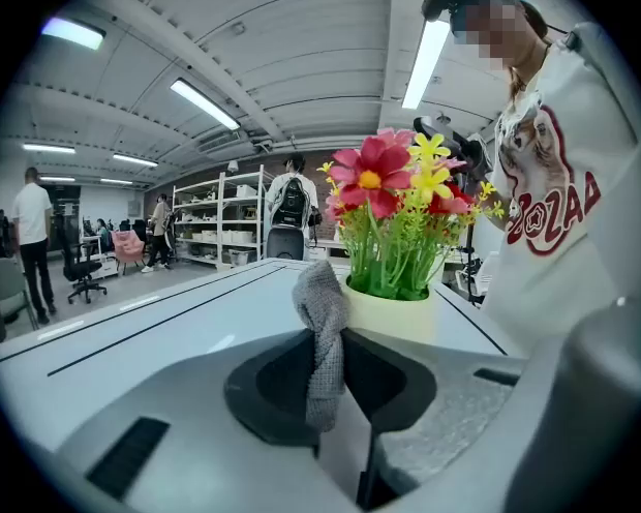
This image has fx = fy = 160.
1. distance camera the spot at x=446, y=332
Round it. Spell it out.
Seventeen centimetres.
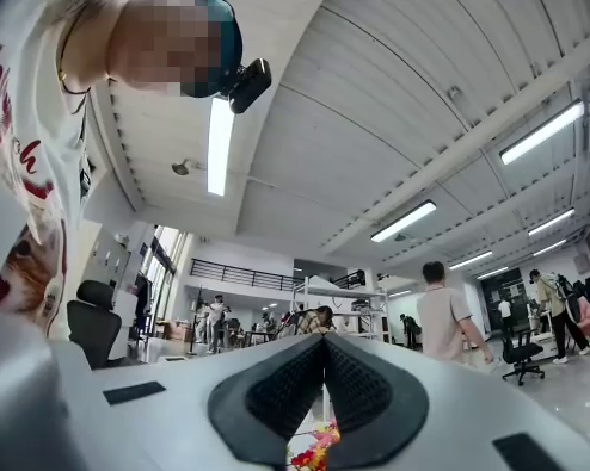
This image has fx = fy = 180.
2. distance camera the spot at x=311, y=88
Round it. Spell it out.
One hundred forty-one centimetres.
